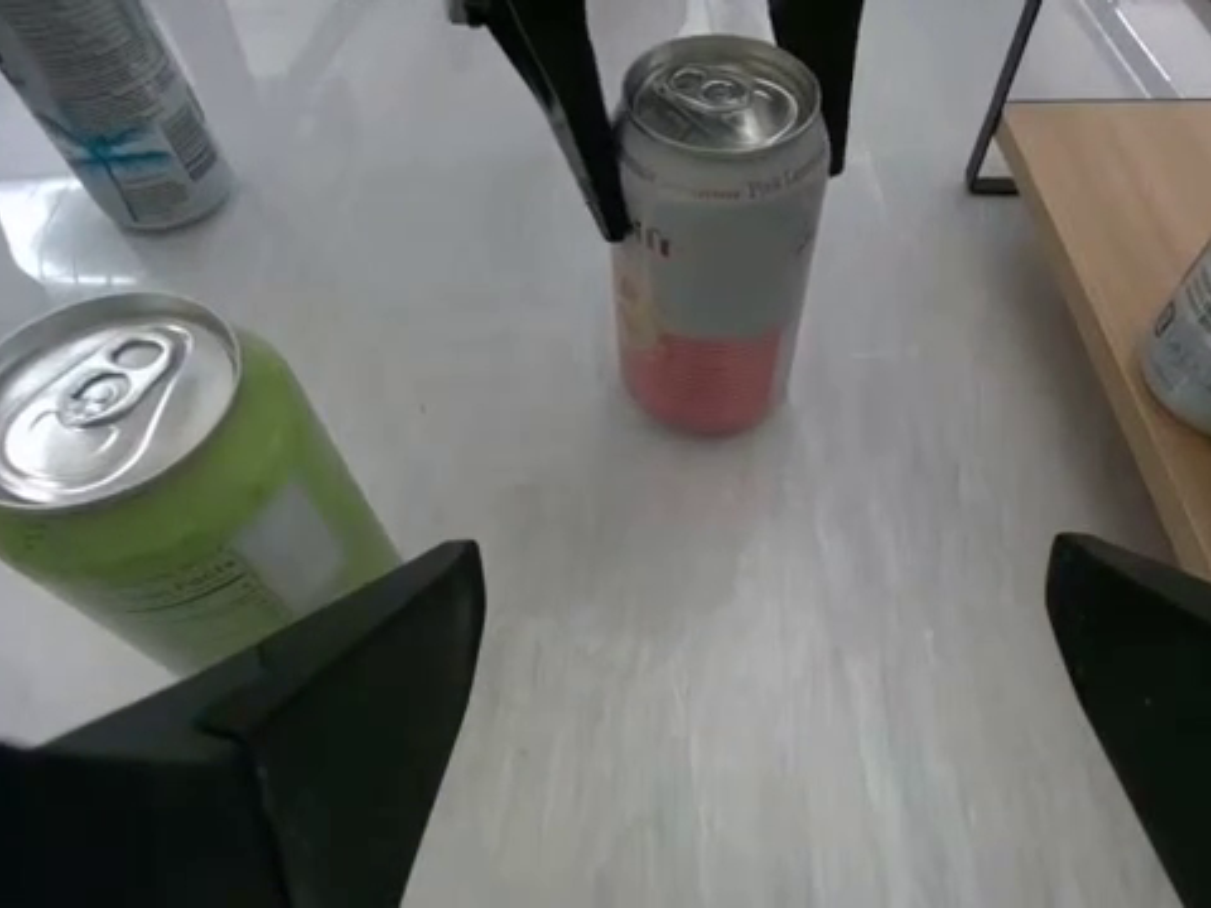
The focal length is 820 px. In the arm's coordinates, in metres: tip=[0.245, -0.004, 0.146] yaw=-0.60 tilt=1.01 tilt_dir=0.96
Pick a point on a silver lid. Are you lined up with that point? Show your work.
Silver lid: pixel (94, 399)
Spot straight below the gripper: (722, 850)
Error right in the image: about -0.130 m
Error up in the image: about 0.055 m
Image right, in the arm's axes = (cos(yaw), sin(yaw)) = (cos(-0.60), sin(-0.60)) = (0.825, -0.565)
Image up, in the arm's axes = (-sin(yaw), cos(yaw)) = (0.565, 0.825)
Move = error right * image right + error up * image up = -0.130 * (0.825, -0.565) + 0.055 * (0.565, 0.825) = (-0.076, 0.119) m
Goal = tip + move = (0.245, -0.004) + (-0.076, 0.119) = (0.169, 0.115) m
Distance to move = sqrt((-0.076)^2 + 0.119^2) = 0.141 m
Lined up (within 0.02 m)? 0.141 >= 0.02, so no
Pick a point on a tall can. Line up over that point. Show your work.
Tall can: pixel (81, 59)
Spot straight below the gripper: (722, 850)
Error right in the image: about -0.233 m
Error up in the image: about 0.244 m
Image right, in the arm's axes = (cos(yaw), sin(yaw)) = (cos(-0.60), sin(-0.60)) = (0.825, -0.565)
Image up, in the arm's axes = (-sin(yaw), cos(yaw)) = (0.565, 0.825)
Move = error right * image right + error up * image up = -0.233 * (0.825, -0.565) + 0.244 * (0.565, 0.825) = (-0.054, 0.333) m
Goal = tip + move = (0.245, -0.004) + (-0.054, 0.333) = (0.191, 0.329) m
Distance to move = sqrt((-0.054)^2 + 0.333^2) = 0.337 m
Lined up already (within 0.02 m)? 0.337 >= 0.02, so no
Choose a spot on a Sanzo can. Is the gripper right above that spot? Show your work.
Sanzo can: pixel (162, 493)
Spot straight below the gripper: (722, 850)
Error right in the image: about -0.112 m
Error up in the image: about 0.037 m
Image right, in the arm's axes = (cos(yaw), sin(yaw)) = (cos(-0.60), sin(-0.60)) = (0.825, -0.565)
Image up, in the arm's axes = (-sin(yaw), cos(yaw)) = (0.565, 0.825)
Move = error right * image right + error up * image up = -0.112 * (0.825, -0.565) + 0.037 * (0.565, 0.825) = (-0.071, 0.094) m
Goal = tip + move = (0.245, -0.004) + (-0.071, 0.094) = (0.174, 0.090) m
Distance to move = sqrt((-0.071)^2 + 0.094^2) = 0.118 m
Lined up (within 0.02 m)? 0.118 >= 0.02, so no
